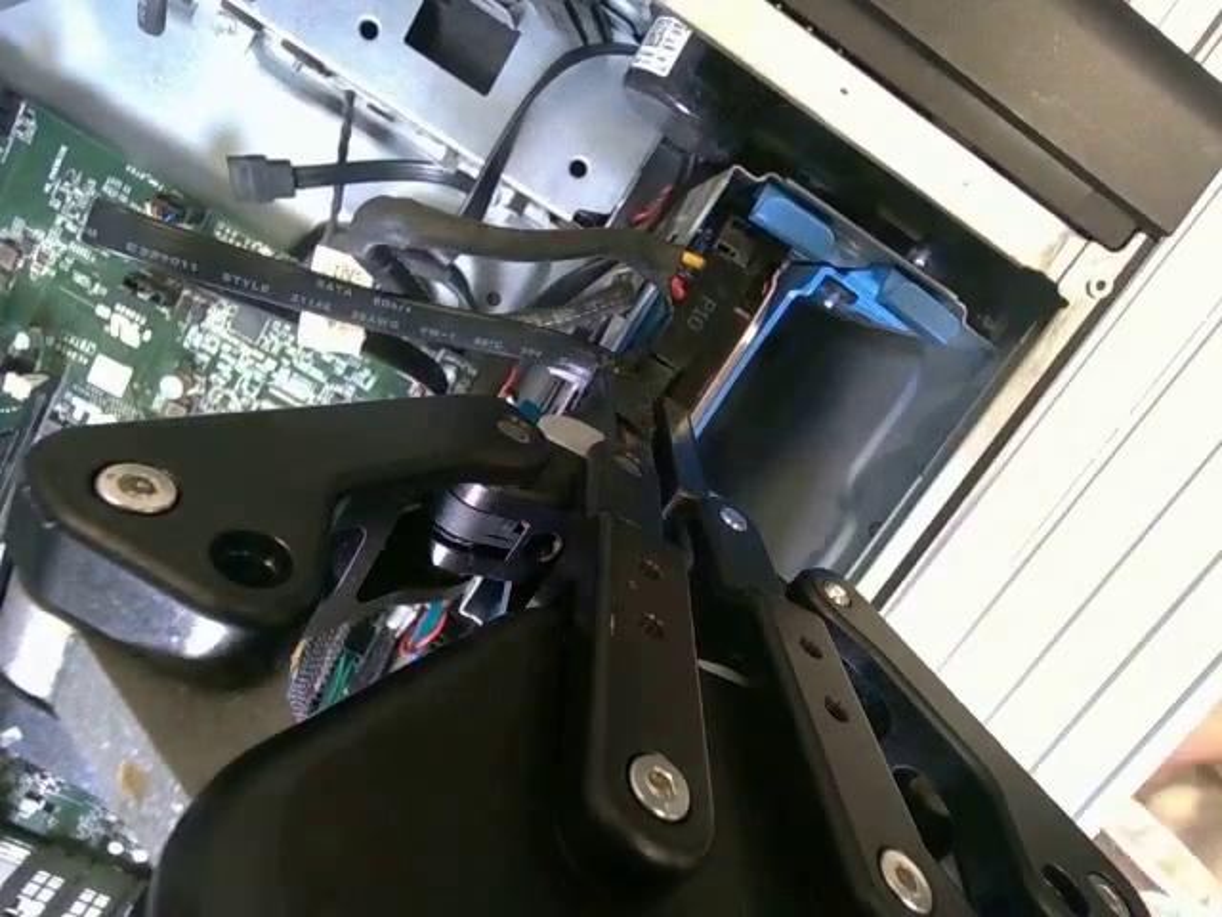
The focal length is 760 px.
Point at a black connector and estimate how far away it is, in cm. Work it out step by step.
Location: (260, 180)
Edges: (230, 178), (294, 178)
Size in the image = 294 - 230 = 64 px
True size ≈ 1.9 cm
Depth = focal length · true size / size in the image = 760 · 1.9 / 64 = 22.6 cm
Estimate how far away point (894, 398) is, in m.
0.19
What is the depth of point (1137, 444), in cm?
33.1
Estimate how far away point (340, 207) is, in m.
0.26
